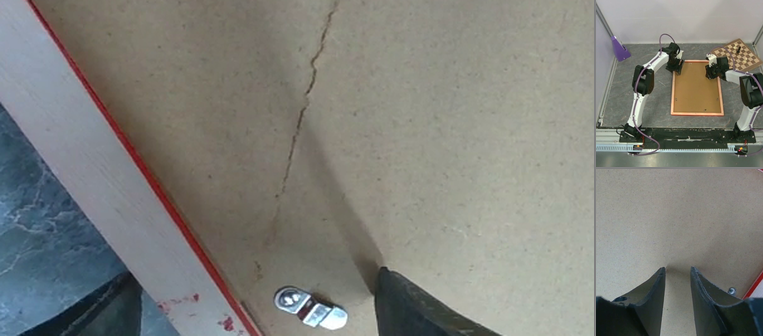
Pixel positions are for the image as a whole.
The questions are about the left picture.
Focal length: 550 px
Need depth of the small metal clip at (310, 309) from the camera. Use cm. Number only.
14.9
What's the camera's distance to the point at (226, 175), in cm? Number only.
12.8
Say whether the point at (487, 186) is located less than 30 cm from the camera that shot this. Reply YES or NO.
YES
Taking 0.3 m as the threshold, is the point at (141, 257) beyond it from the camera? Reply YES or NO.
NO
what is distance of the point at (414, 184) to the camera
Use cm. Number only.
13.9
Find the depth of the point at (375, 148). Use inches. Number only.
5.2
